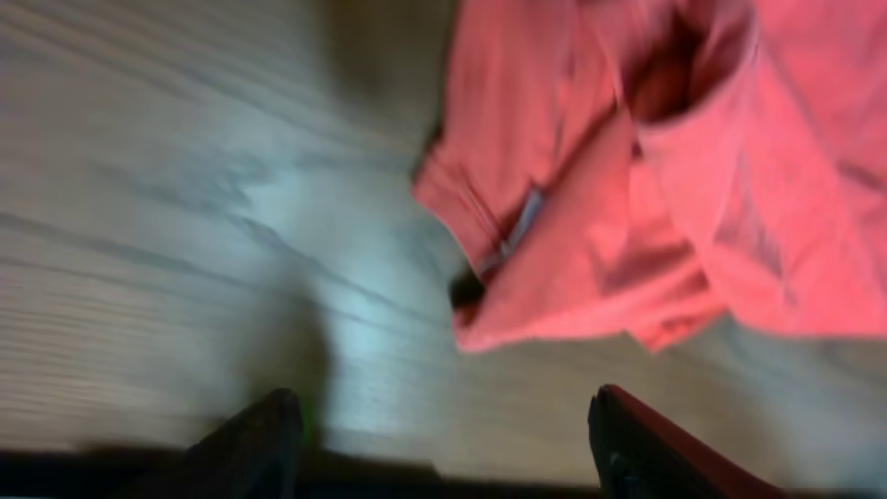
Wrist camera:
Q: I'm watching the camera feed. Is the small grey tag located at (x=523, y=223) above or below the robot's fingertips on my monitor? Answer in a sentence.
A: The small grey tag located at (x=523, y=223) appears above the robot's fingertips in the photo.
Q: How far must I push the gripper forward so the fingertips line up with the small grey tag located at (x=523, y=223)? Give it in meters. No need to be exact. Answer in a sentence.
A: Measured along the approach axis, the fingertips are short of the small grey tag located at (x=523, y=223) by 0.13 m.
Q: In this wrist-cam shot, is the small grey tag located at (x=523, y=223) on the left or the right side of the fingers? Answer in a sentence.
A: Aligning the TCP with the small grey tag located at (x=523, y=223) requires a shift to the right.
